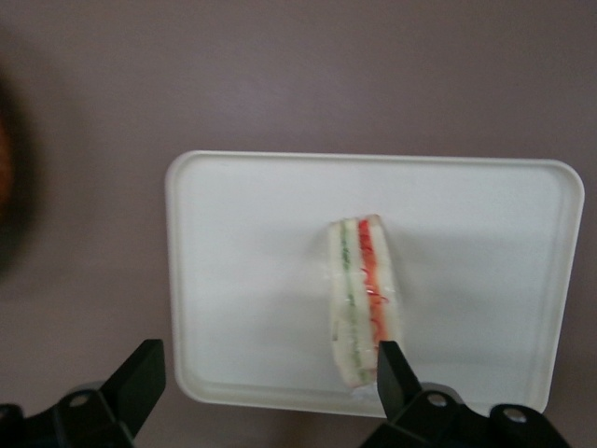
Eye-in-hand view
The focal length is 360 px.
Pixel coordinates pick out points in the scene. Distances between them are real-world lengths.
Judging from the image, how far is the point at (433, 220) from the point at (278, 384)? A rough figure will do. Reply in plain English. -> Around 9 inches, point to point.
Give me the direct distance from the point at (423, 226) to the point at (199, 419). A rough figure will do. Reply in plain English. -> Roughly 13 inches in a straight line.
What's the distance from my viewpoint to the point at (278, 384)? A rough figure will do. Reply in plain English. -> Its depth is about 15 inches.
From this vantage point, how far off is the point at (423, 226)? A rough figure will do. Reply in plain English. -> Roughly 13 inches.
I'd like to know the distance between the point at (255, 371) and the point at (119, 248). A rough figure will do. Reply in plain English. -> That's roughly 8 inches.
The point at (199, 419) closer than 20 inches to the lens? (Y/N) -> Y
Tell me how far into the scene the point at (255, 371) sits, measured from the camera. A rough figure will do. Reply in plain English. -> The point at (255, 371) sits about 15 inches away.
Find the depth of the point at (119, 248). A rough figure will do. Reply in plain English. -> I'd estimate 15 inches.
